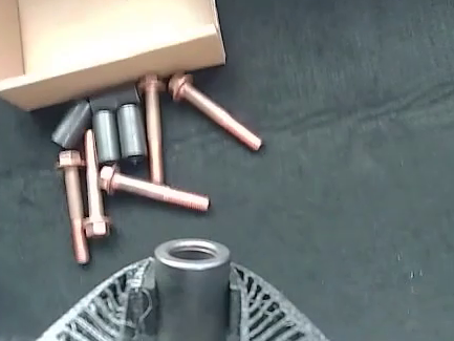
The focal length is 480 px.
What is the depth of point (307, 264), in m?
0.301
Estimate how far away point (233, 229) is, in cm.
31.6
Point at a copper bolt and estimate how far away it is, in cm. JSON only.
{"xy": [180, 87], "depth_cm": 33.1}
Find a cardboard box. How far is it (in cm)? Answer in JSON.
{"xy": [79, 25], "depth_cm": 37.0}
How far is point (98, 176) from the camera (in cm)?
33.2
